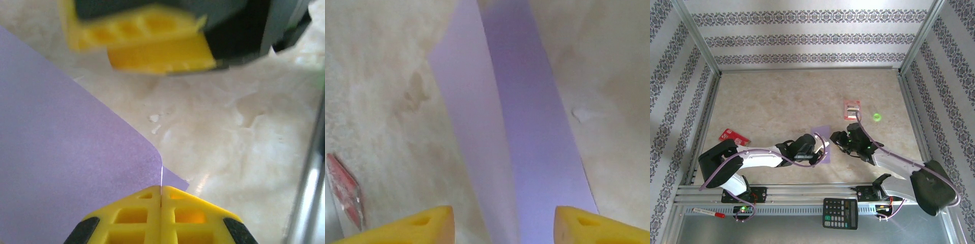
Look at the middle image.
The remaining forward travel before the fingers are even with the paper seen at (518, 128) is 8 cm.
